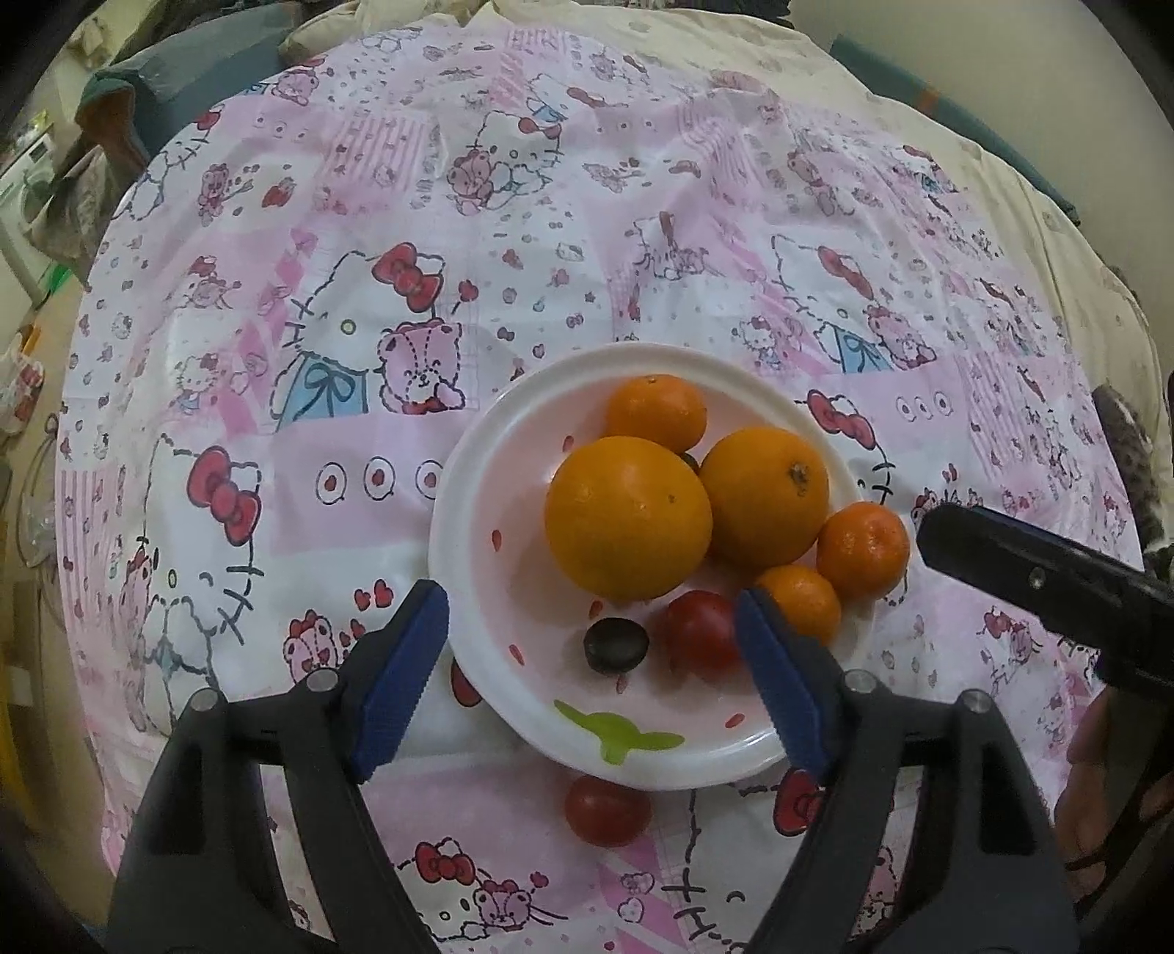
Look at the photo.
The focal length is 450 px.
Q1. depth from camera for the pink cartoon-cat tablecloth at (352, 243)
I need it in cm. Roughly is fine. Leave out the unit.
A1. 24

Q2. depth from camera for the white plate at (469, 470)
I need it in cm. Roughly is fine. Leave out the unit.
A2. 18

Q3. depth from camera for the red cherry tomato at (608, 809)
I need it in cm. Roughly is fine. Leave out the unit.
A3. 13

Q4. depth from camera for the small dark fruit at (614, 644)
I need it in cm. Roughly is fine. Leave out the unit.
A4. 16

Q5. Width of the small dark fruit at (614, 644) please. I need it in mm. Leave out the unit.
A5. 25

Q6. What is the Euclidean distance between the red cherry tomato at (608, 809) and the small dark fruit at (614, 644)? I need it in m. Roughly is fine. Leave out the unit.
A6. 0.07

